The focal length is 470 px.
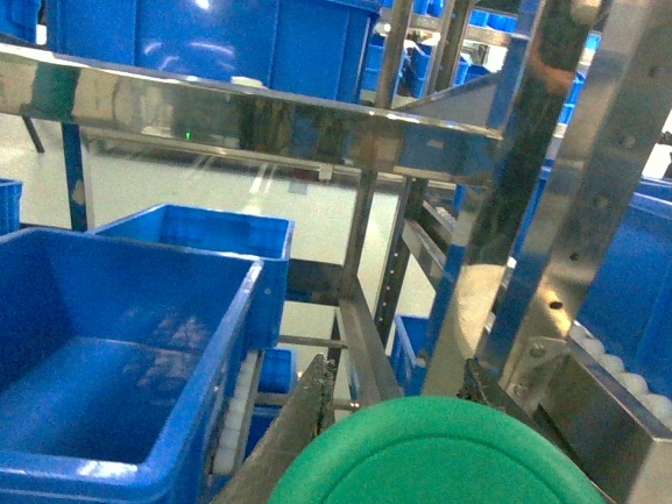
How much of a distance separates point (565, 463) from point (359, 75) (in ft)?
2.23

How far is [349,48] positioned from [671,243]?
1.544ft

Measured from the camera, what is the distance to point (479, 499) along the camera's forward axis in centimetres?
7.5

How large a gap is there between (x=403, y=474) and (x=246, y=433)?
1.852 feet

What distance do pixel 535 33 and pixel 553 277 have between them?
197 mm

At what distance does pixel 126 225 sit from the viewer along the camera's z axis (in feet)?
2.90

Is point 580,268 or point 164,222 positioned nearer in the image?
point 580,268

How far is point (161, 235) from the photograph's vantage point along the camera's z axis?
1084 millimetres

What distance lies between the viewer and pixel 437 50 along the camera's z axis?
89.9cm

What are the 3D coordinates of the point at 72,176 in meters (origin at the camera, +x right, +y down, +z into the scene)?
(-0.575, -0.165, 1.043)

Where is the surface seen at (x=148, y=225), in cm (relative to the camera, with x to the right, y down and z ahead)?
(-39.7, -5.6, 100.7)

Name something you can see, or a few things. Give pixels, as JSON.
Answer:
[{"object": "cross rail", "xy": [261, 122]}, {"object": "green button", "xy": [441, 471]}]

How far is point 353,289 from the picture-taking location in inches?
43.55

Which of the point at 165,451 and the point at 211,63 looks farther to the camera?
the point at 211,63

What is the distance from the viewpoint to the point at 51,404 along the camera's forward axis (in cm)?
59.0

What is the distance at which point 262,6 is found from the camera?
2.108 feet

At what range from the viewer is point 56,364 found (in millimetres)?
664

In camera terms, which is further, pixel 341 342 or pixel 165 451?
pixel 341 342
